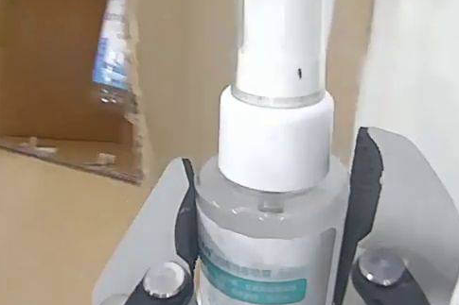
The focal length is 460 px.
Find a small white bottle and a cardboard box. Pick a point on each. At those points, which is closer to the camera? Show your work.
Small white bottle: pixel (275, 188), depth ≈ 10.0 cm
Cardboard box: pixel (2, 19), depth ≈ 41.6 cm
Comparison: 10.0 < 41.6
Answer: small white bottle
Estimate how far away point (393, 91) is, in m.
0.363
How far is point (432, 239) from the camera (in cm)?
9.0
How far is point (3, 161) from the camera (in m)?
0.393
